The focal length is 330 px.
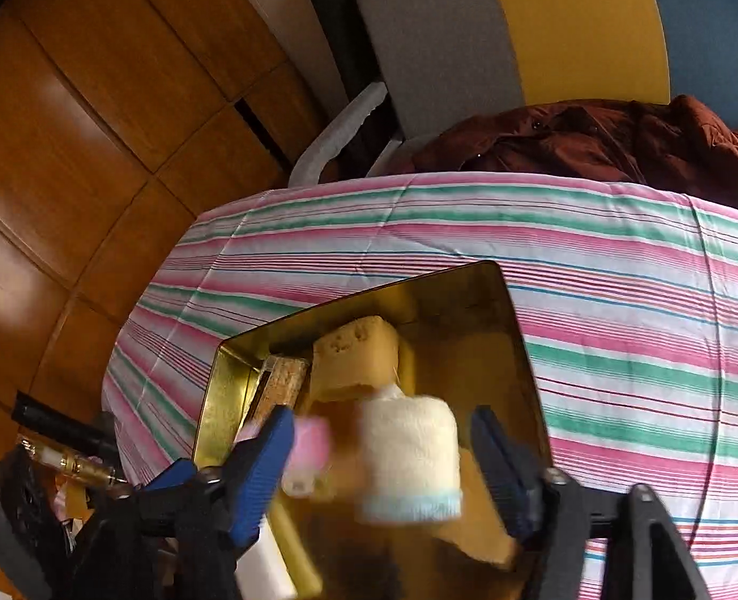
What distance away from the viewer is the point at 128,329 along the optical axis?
630 millimetres

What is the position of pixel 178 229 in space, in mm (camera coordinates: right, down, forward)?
(-576, -220, 862)

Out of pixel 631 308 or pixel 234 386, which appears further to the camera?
pixel 234 386

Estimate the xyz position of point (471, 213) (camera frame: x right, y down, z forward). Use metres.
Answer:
(0.106, -0.091, 0.325)

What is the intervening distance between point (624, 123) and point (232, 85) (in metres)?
1.160

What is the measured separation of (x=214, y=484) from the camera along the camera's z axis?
0.226ft

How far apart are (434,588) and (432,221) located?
1.101 feet

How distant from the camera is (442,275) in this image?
232 millimetres

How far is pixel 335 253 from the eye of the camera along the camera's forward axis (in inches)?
15.35

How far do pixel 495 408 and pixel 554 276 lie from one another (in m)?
0.121

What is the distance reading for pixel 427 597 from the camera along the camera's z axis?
149 mm

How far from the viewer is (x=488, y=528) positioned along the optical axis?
0.534 feet

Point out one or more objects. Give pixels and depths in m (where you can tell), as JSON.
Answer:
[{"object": "clip", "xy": [311, 448]}, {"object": "cream knitted cap", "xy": [410, 454], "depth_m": 0.168}, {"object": "dark red garment", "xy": [602, 136], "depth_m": 0.388}]

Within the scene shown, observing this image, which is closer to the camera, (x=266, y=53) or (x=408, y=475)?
(x=408, y=475)

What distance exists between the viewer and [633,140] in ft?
1.348

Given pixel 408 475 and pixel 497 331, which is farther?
pixel 497 331

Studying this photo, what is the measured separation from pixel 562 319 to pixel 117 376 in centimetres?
77.4

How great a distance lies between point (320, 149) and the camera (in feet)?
2.172
